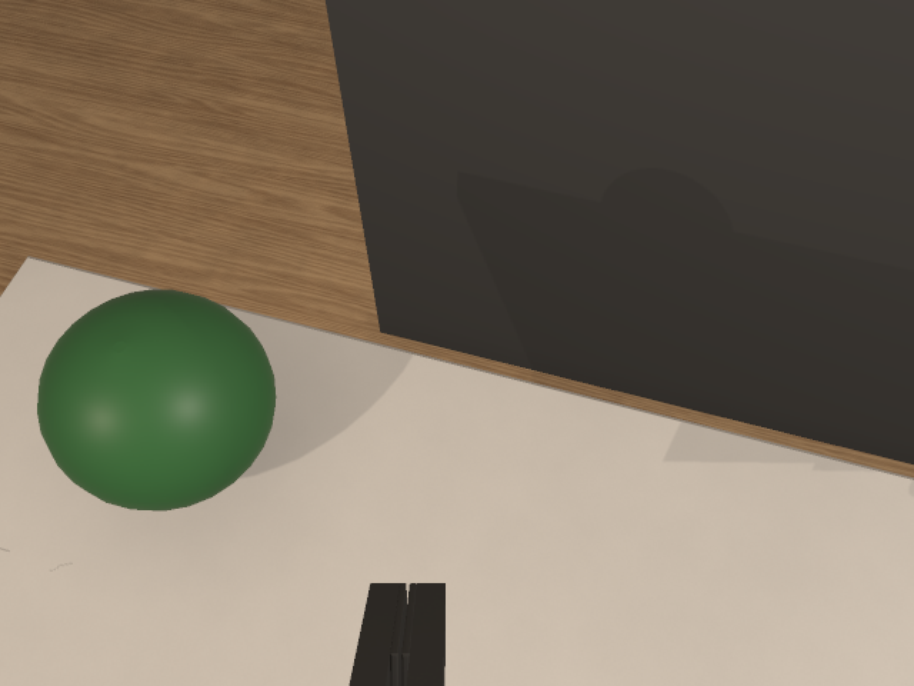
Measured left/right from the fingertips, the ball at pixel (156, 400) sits 8 cm left.
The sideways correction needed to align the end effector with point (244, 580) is 6 cm left.
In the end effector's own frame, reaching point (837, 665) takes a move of 14 cm right, 6 cm down and 7 cm forward.
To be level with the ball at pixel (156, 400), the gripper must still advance 6 cm.
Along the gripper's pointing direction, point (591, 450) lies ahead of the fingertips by 12 cm.
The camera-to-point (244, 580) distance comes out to 25 cm.
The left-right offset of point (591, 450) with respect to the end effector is 6 cm right.
